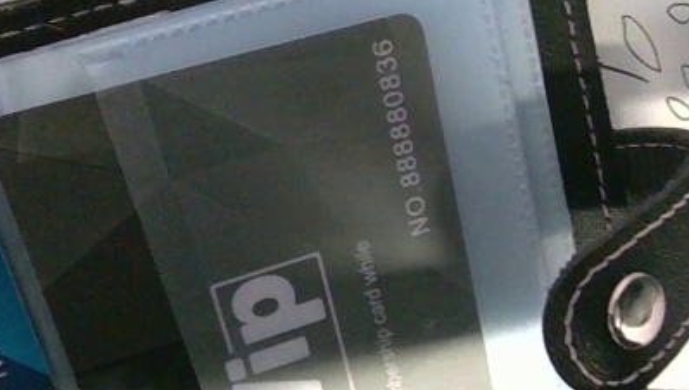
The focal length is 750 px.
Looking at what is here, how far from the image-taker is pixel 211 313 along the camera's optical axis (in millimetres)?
99

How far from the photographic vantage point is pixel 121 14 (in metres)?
0.095

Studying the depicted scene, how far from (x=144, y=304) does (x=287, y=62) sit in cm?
3.6

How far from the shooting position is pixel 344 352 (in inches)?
4.14

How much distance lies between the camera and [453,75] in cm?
9.9

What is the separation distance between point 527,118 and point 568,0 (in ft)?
0.065

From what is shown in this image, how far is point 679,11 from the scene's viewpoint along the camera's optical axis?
0.117 metres

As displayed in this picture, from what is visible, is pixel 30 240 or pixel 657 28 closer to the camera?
pixel 30 240

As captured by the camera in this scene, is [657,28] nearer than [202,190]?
No

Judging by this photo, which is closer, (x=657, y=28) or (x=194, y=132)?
(x=194, y=132)

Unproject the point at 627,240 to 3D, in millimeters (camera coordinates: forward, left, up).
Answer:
(92, -35, -6)

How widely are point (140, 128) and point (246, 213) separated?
17 millimetres

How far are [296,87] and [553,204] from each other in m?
0.044

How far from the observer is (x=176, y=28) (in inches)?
3.53

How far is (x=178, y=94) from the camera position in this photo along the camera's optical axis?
0.299 feet

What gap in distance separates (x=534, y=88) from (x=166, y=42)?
0.167 ft

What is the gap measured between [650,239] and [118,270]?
6.7cm

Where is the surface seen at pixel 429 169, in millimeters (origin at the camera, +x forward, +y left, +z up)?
(101, -12, 3)

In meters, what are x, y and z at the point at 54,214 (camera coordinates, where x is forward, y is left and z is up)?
(0.092, 0.035, -0.002)

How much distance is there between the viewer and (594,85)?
0.368ft

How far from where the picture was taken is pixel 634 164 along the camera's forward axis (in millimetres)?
116
